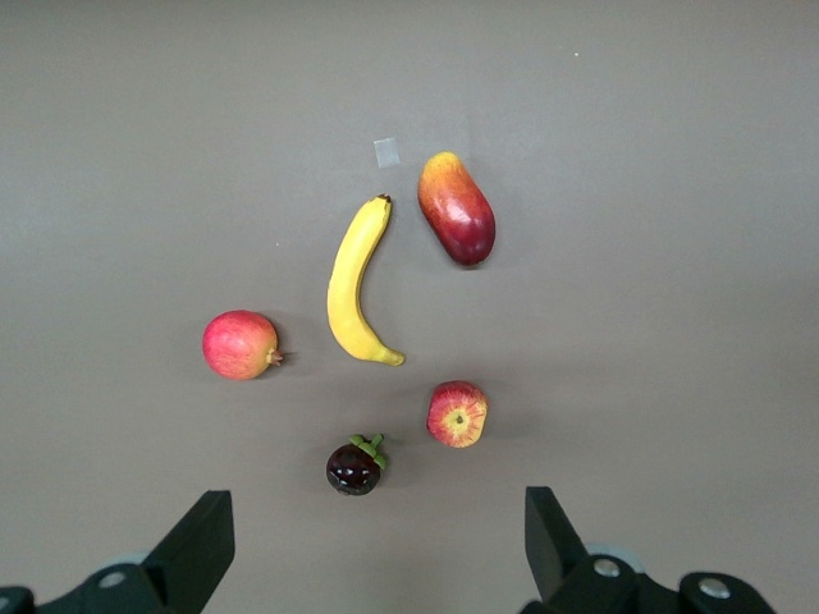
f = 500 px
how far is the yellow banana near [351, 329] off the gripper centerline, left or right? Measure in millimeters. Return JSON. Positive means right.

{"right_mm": -58}

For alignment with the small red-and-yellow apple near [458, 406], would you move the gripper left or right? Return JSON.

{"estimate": "right"}

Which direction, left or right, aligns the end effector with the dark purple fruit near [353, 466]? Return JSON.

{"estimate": "left"}

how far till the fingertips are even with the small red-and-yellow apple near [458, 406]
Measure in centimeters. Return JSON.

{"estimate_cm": 35.0}

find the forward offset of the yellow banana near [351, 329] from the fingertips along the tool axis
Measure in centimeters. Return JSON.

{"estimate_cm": 38.2}

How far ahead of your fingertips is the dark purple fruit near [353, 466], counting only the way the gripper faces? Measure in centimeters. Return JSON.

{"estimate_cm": 36.8}

